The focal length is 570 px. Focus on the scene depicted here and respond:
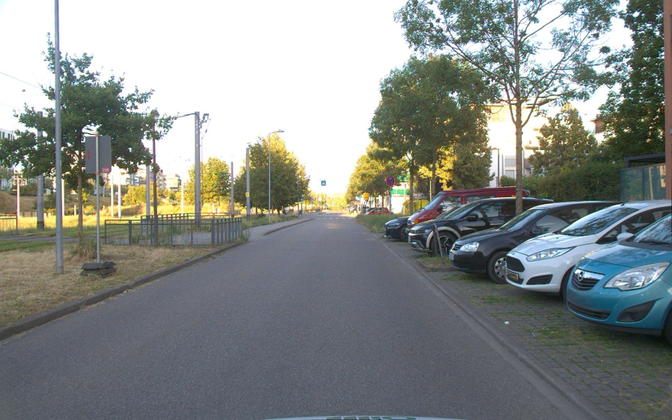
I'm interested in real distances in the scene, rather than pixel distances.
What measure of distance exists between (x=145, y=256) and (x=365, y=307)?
32.1 ft

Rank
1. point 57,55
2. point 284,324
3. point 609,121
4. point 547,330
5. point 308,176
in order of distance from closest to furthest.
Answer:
point 547,330 < point 284,324 < point 57,55 < point 609,121 < point 308,176

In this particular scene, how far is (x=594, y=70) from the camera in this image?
15.2 metres

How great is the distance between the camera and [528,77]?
13.4 metres

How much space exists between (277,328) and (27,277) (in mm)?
7039

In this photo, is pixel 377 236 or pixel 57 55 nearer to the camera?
pixel 57 55

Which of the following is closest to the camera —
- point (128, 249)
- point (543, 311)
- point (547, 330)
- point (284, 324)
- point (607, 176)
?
point (547, 330)

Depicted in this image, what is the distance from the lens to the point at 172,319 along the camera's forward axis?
7754mm

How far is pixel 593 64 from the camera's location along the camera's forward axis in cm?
1389

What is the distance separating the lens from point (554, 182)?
84.8ft

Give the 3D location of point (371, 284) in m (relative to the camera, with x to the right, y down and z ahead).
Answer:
(0.58, 1.46, 11.15)

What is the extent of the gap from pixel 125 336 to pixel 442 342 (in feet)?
12.5

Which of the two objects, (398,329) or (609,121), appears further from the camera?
(609,121)

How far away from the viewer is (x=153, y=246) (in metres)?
19.2

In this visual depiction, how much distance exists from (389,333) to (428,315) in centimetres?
127

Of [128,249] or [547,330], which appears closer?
[547,330]

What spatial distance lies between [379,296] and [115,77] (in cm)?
1041

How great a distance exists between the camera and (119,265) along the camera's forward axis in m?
13.8

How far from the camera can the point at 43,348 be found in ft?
20.8

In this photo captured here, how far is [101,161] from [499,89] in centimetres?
912

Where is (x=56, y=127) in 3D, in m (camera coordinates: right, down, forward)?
(-7.00, -1.85, 13.87)

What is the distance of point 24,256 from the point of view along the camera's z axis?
15.2m

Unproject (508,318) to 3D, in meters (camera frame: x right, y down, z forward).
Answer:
(2.25, 1.44, 7.60)
